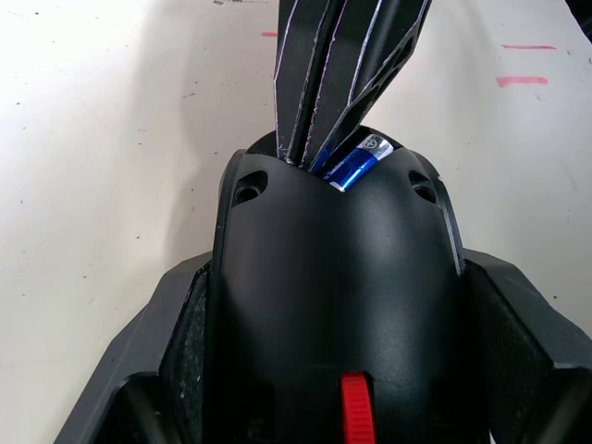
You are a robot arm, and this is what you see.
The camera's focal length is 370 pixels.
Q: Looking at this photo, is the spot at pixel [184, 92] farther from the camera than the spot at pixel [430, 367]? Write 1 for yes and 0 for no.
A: 1
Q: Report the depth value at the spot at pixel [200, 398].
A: about 69 millimeters
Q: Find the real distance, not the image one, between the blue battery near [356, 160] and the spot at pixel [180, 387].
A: about 58 millimeters
